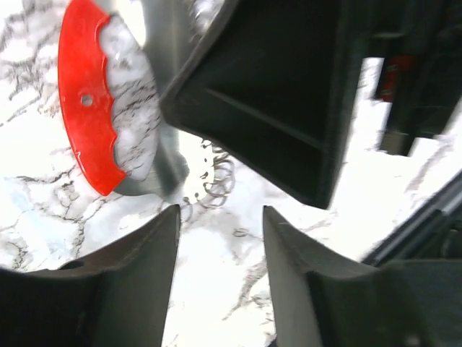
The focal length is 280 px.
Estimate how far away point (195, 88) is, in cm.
10.2
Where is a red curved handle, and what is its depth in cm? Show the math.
Location: (85, 97)
Edge pixels: (60, 101), (110, 95)
Size in the image = √((110 - 60)² + (101 - 95)²) = 50 px
Actual size ≈ 2.8 cm
Distance = focal length · actual size / size in the image = 280 · 2.8 / 50 = 15.7 cm
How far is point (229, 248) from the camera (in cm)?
23.7
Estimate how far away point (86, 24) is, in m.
0.162
